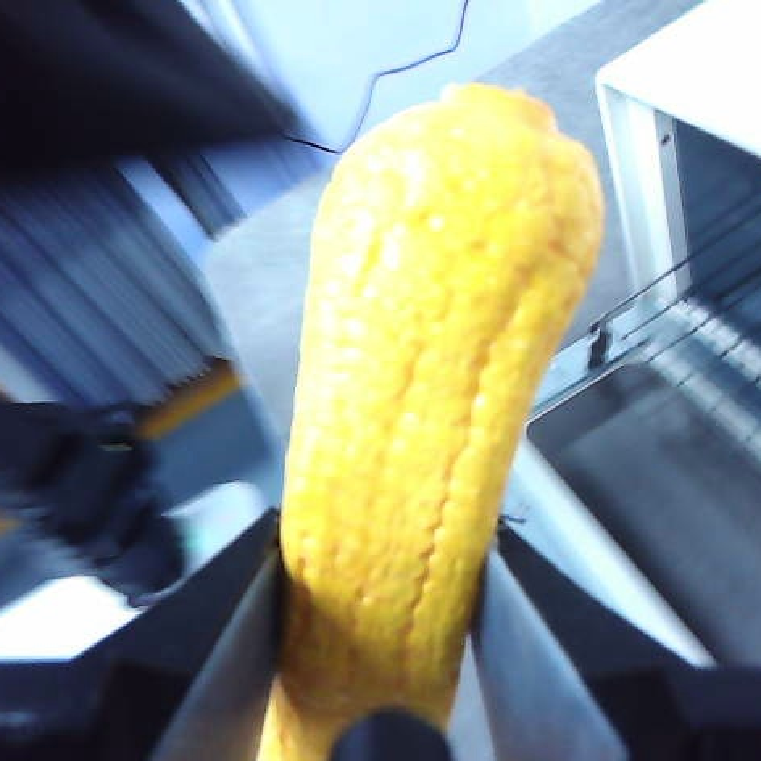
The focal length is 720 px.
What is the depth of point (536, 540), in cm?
40.5
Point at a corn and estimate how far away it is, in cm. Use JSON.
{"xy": [458, 224], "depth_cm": 8.6}
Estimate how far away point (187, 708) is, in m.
0.075
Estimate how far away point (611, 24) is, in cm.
78.8
